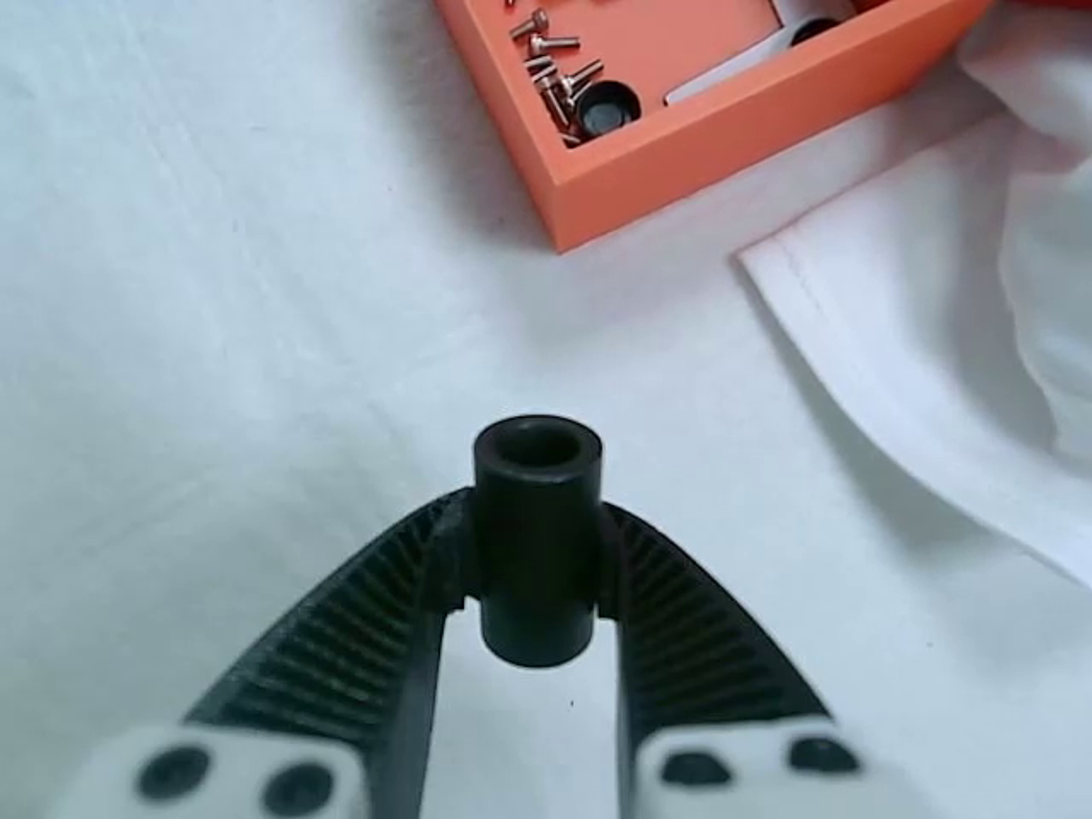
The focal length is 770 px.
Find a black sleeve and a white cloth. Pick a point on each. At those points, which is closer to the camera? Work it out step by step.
Black sleeve: at (540, 522), depth ≈ 11.8 cm
White cloth: at (956, 359), depth ≈ 18.8 cm
Comparison: 11.8 < 18.8
Closer to the camera: black sleeve
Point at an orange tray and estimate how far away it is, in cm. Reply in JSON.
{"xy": [683, 154], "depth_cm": 16.1}
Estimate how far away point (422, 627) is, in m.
0.102
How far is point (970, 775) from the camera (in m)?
0.182
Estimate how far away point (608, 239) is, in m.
0.194
